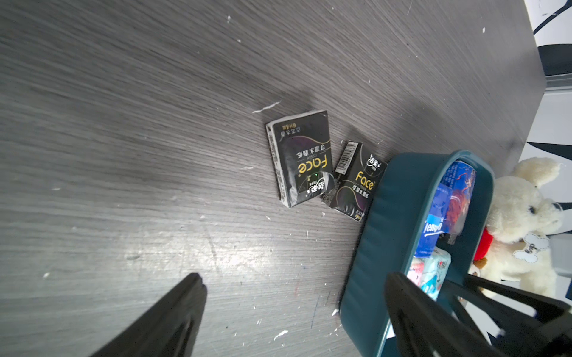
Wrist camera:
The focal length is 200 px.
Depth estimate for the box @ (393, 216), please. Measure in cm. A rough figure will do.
~20 centimetres.
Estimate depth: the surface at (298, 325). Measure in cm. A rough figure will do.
~22 centimetres.
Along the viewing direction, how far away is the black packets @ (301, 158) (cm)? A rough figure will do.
~15 centimetres.
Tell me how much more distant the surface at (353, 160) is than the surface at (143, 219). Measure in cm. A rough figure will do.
~6 centimetres.
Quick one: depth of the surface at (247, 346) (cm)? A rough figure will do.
~19 centimetres.
